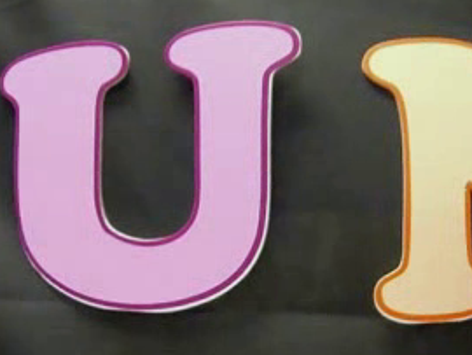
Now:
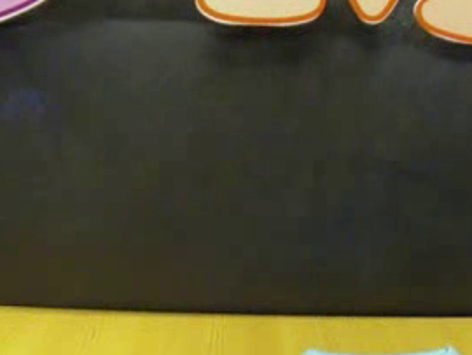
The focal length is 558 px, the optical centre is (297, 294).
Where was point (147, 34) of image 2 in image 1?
[327, 322]
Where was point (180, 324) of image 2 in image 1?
out of view
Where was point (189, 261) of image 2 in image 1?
out of view
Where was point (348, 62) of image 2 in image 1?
out of view
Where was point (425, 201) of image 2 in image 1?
out of view
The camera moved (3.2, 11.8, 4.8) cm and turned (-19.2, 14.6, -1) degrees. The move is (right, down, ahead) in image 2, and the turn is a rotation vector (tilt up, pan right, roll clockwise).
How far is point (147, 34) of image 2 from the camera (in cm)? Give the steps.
Same point in image 1: (327, 322)
Lens distortion: too large to triangulate
Depth by eye ≈ 42.2 cm
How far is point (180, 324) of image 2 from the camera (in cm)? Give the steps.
Same point in image 1: out of view, so can't triangulate
Depth by eye ≈ 53.9 cm
